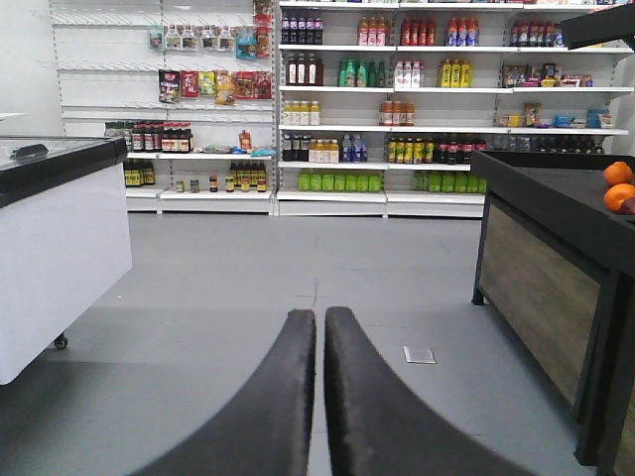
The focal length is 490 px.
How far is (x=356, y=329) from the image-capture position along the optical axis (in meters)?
0.103

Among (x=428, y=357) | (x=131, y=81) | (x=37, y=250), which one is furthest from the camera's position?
(x=131, y=81)

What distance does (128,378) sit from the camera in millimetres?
1782

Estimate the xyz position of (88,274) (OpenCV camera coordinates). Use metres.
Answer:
(-0.724, 0.169, 1.595)

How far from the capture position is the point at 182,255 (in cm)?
306.4

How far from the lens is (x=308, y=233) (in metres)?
3.523

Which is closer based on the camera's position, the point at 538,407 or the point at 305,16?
the point at 538,407

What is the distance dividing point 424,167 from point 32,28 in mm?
3190

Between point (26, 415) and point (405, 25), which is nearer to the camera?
point (26, 415)

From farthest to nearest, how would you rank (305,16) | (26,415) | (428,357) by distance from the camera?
(305,16)
(428,357)
(26,415)

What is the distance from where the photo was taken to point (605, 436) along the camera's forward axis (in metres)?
1.261

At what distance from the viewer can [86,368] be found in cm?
184.4

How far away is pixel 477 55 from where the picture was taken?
394.2 cm

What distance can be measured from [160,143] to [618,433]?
11.803ft

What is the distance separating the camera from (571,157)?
7.311 feet

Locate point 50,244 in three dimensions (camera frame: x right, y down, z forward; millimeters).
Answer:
(-726, 63, 1367)

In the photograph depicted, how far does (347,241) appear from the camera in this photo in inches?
132.37

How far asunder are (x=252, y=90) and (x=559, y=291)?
3109 millimetres

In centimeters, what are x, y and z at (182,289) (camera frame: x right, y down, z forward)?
(-68.6, 35.1, 256.3)

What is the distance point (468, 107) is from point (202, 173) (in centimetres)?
229.2

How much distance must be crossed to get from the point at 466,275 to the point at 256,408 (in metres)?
2.873

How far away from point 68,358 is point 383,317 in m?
1.314

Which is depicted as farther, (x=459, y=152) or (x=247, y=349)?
(x=459, y=152)
